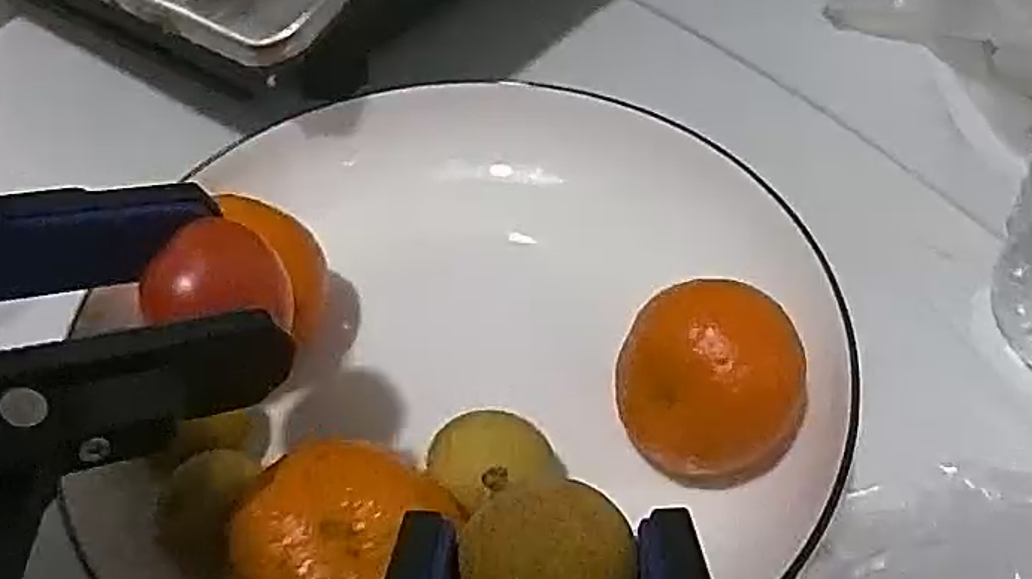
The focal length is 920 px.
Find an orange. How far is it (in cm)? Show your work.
Location: (708, 372)
Endpoints: (710, 279), (710, 479)
Apparent size = 479 - 279 = 200 px
True size ~ 4.0 cm
Depth = focal length * true size / apparent size = 920 * 4.0 / 200 = 18.4 cm
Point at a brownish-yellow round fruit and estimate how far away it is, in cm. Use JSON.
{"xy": [542, 554], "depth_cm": 11.2}
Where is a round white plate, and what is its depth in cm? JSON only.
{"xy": [493, 230], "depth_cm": 24.6}
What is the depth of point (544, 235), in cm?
24.4
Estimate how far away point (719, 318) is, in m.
0.177
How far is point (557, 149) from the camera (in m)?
0.247
